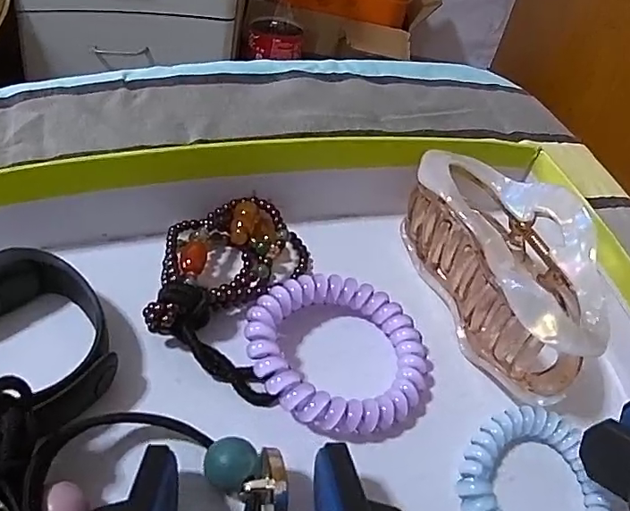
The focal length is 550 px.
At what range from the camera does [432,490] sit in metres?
0.137

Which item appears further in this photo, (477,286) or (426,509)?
(477,286)

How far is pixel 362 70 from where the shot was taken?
290mm

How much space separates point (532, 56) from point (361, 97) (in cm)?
99.8

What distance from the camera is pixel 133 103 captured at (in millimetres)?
230

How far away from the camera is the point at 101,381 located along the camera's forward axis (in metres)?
0.128

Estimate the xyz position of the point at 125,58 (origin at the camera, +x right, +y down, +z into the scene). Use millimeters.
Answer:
(-315, -349, 870)

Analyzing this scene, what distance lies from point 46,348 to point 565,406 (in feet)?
0.538

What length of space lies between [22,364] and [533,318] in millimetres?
139

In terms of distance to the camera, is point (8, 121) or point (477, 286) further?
point (8, 121)

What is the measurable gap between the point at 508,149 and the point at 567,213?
0.169 feet

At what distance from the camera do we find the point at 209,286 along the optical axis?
0.503 ft

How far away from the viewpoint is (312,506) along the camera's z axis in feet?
0.415

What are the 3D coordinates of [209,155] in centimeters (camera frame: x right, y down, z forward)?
(-3.2, -3.1, 16.6)

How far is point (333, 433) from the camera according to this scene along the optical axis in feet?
0.464

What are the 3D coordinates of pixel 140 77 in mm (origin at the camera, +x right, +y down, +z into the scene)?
(-80, -87, 244)

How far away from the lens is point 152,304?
0.142 m

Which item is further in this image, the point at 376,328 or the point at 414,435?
the point at 376,328

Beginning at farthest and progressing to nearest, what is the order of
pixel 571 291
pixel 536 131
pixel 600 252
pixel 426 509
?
pixel 536 131
pixel 600 252
pixel 571 291
pixel 426 509

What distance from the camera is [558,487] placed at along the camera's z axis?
0.474ft

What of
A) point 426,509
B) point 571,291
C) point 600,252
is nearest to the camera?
point 426,509

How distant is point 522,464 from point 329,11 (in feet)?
3.409

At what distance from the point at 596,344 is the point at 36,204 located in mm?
168
